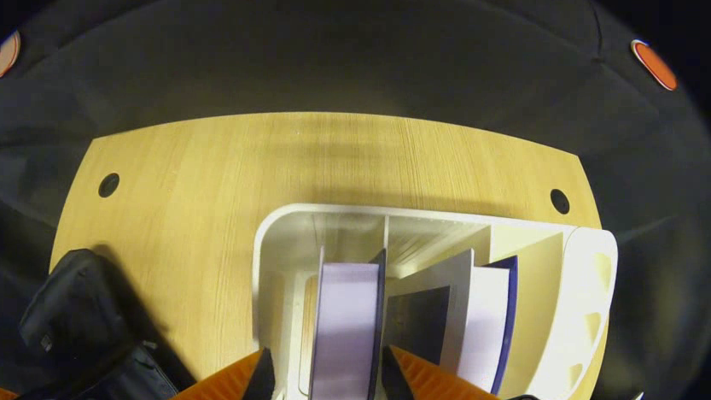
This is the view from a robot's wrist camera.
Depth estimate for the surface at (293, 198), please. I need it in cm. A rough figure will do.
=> Roughly 39 cm from the viewpoint.
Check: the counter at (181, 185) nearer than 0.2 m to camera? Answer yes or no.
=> no
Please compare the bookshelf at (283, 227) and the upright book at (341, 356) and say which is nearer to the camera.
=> I'd say the upright book.
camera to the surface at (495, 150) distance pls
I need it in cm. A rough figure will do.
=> Approximately 49 cm.
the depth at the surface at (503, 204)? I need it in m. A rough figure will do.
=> It's 0.44 m away.
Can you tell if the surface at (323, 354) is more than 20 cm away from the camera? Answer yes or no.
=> no
